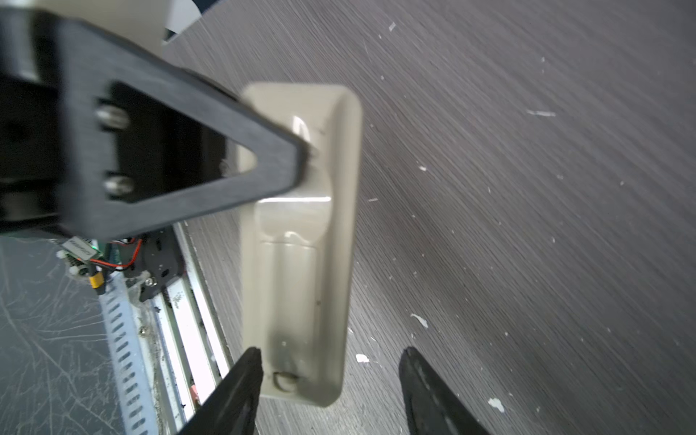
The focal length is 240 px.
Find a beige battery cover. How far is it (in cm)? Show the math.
Location: (298, 227)
Edge pixels: (295, 400), (302, 84)
Apparent size = sqrt((302 - 295)^2 + (400 - 84)^2) = 316 px
True size ≈ 11.3 cm
Distance from the camera = focal length * true size / apparent size = 240 * 11.3 / 316 = 8.6 cm
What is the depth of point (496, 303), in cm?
20.3
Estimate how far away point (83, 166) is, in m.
0.088
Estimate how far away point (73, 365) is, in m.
0.283
